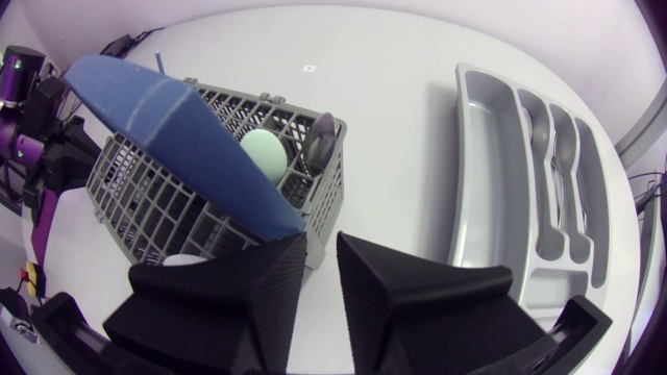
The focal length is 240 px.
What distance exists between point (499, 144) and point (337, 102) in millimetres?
229

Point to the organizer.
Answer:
(474,198)

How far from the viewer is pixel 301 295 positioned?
0.206m

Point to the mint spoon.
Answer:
(263, 150)

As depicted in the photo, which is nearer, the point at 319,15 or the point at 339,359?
the point at 339,359

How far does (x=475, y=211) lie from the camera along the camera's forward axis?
220 millimetres

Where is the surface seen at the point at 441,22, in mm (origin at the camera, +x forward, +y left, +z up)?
(400, -262, 343)

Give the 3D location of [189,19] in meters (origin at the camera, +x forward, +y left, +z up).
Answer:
(0.566, 0.449, 0.521)

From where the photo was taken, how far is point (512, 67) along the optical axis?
325mm

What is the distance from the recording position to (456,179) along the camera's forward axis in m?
0.241

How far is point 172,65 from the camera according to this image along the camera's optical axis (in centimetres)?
43.2

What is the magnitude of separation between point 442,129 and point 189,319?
310 mm

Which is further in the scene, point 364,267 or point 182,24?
point 182,24

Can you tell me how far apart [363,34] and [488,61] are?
248 millimetres

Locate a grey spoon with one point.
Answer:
(321, 133)

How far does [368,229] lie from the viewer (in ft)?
0.752

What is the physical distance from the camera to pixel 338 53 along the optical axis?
360mm

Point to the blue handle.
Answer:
(177,130)

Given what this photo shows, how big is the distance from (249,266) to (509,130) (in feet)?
1.044

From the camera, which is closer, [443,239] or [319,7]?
[443,239]

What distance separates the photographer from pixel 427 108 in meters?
0.290
